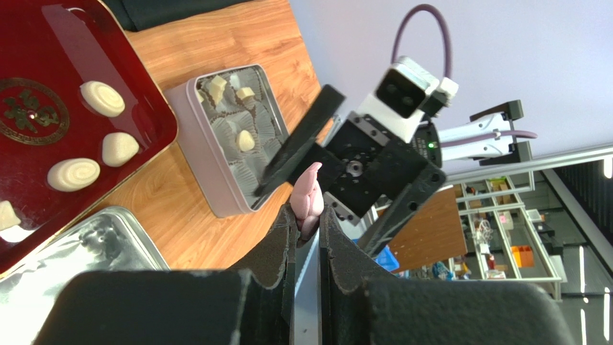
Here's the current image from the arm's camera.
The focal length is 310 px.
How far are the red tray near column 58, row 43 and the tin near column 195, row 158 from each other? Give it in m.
0.169 metres
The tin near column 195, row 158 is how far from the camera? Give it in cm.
38.6 centimetres
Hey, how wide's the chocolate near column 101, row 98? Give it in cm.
2.6 centimetres
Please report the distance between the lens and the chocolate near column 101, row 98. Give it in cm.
29.3 centimetres
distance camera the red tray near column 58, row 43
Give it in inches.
11.0 inches
